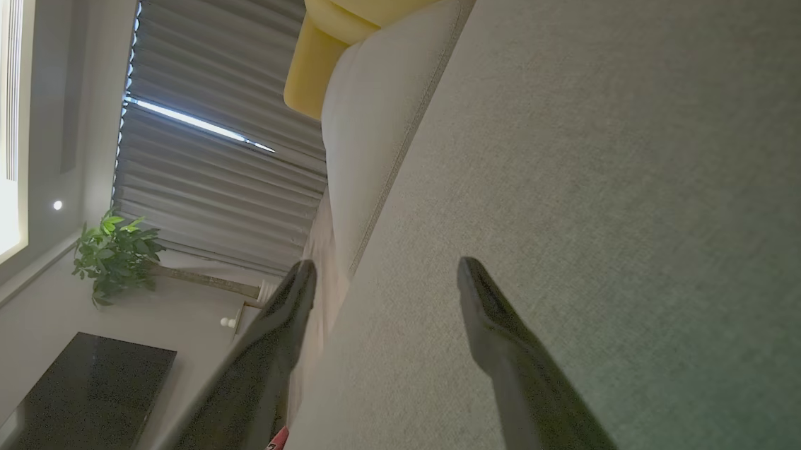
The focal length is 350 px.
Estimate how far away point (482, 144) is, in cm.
23.9
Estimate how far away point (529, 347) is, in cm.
7.2
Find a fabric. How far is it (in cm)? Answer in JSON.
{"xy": [376, 142], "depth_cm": 64.7}
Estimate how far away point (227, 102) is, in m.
3.38
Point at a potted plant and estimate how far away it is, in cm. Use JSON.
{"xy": [115, 251], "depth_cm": 292.2}
